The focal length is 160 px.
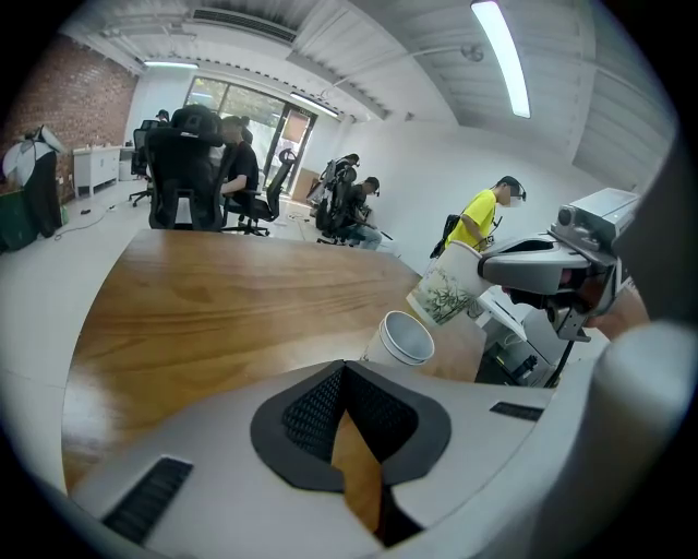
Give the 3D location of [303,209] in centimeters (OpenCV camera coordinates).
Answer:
(-105.2, -166.9, 393.5)

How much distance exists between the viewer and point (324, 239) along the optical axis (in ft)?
8.321

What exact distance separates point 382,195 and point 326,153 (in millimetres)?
2491

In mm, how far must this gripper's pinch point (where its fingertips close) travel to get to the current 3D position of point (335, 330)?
180

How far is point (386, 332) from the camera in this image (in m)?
0.178

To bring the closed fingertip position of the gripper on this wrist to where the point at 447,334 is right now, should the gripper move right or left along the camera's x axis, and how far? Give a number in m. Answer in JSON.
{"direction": "right", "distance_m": 0.282}

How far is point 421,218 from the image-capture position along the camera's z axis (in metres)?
2.372

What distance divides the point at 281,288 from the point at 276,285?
0.014 meters

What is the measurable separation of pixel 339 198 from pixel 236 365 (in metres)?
1.978

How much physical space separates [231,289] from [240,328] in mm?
83

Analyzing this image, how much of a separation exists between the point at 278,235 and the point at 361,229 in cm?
111.9

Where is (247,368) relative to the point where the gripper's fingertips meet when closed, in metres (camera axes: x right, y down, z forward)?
(-0.128, 0.061, 0.058)

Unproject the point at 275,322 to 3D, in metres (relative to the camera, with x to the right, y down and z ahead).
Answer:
(-0.111, 0.075, 0.243)

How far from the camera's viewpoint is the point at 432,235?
2.246 metres

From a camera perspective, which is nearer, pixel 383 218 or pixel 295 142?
pixel 383 218

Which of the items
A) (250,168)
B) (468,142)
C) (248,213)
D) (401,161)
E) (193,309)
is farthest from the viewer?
(401,161)

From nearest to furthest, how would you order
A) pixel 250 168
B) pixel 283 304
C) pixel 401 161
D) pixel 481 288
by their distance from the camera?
pixel 481 288 < pixel 283 304 < pixel 250 168 < pixel 401 161

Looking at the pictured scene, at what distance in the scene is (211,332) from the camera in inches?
7.08

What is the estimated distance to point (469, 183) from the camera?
179.8 centimetres

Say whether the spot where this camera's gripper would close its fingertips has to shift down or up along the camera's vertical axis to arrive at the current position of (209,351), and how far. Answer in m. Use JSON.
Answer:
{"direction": "down", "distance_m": 0.042}

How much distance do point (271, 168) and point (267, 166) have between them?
109 mm

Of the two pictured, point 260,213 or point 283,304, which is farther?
point 260,213

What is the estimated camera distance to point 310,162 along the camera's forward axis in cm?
399.8

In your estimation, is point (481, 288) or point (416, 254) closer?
point (481, 288)

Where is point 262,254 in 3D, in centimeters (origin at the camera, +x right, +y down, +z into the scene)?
(-20.3, -4.9, 37.7)

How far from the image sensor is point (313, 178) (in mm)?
4223

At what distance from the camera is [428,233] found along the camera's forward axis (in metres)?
2.301
